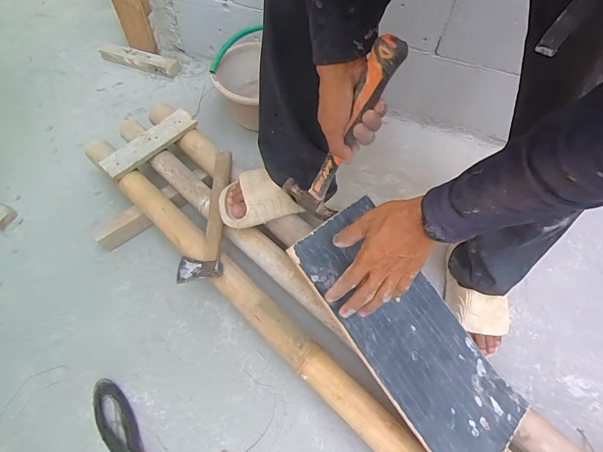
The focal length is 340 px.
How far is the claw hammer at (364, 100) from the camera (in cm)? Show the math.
Edge pixels: (407, 43), (302, 207)
True size across the line of sight ≈ 28.4 cm
Apparent size = √((407 − 302)² + (207 − 43)²) = 195 px
Depth = focal length × true size ÷ apparent size = 340 × 28.4 ÷ 195 = 49.5 cm
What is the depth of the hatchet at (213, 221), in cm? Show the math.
Edge pixels: (220, 151), (209, 278)
True size across the line of sight ≈ 27.9 cm
Apparent size = √((220 − 209)² + (278 − 151)²) = 127 px
Depth = focal length × true size ÷ apparent size = 340 × 27.9 ÷ 127 = 74.7 cm
